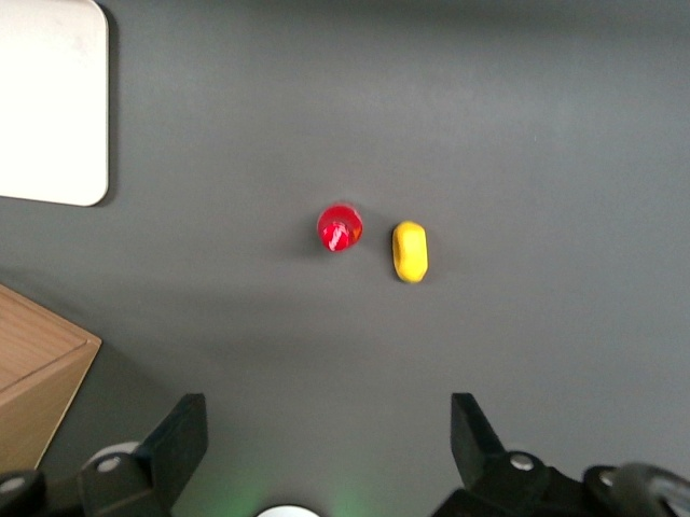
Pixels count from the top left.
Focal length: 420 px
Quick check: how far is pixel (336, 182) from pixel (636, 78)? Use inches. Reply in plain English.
Best guess: 16.5 inches.

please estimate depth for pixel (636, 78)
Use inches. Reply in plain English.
Looks like 21.3 inches.

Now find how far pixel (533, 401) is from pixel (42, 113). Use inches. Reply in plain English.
Roughly 32.0 inches.

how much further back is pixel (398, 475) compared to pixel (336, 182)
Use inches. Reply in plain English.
Approximately 3.4 inches.

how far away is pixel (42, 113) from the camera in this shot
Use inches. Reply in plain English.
Maybe 21.9 inches.

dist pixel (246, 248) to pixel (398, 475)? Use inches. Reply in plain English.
roughly 16.9 inches

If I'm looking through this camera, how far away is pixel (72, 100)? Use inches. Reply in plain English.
Approximately 21.8 inches.

